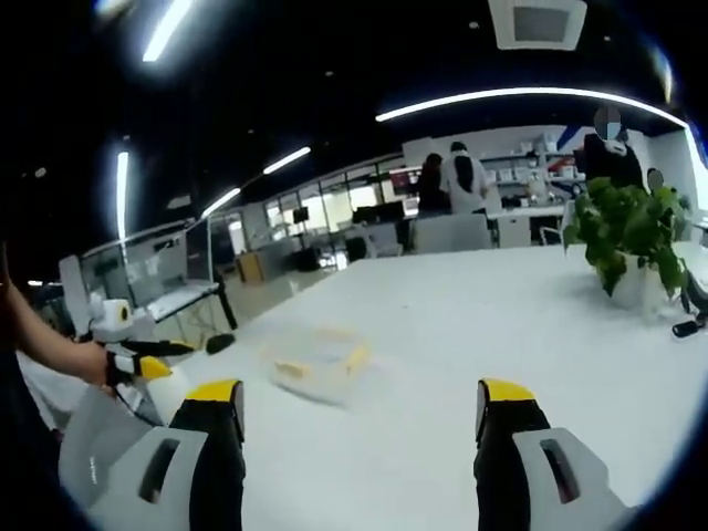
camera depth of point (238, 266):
481 cm
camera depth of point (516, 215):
233 cm
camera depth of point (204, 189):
435 cm
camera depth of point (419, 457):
20 cm
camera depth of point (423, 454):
21 cm
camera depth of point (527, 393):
7 cm
